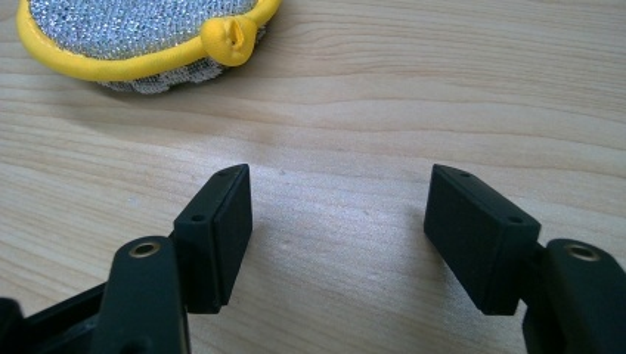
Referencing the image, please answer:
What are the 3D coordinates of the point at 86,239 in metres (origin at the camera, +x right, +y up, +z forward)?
(-0.076, -0.021, 0.108)

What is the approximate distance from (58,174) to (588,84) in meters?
0.219

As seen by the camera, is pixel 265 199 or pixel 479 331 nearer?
pixel 479 331

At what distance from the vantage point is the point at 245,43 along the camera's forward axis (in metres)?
0.105

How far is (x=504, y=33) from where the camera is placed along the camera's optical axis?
0.506 feet

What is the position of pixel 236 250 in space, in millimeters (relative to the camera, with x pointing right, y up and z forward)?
(-19, -18, 79)

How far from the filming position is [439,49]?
0.491ft

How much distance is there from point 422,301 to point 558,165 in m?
0.074

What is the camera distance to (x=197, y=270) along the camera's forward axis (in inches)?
2.60

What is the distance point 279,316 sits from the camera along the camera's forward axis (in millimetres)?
94

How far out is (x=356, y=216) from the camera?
109mm

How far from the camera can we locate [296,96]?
0.450 ft

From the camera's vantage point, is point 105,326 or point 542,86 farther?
point 542,86

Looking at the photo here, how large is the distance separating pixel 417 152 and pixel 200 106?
0.298 ft

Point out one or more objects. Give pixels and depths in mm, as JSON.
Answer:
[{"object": "scrubber", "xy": [139, 37], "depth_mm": 115}]

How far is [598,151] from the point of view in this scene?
0.119 m

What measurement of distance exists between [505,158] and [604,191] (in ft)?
0.109

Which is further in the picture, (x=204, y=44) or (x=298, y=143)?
(x=298, y=143)
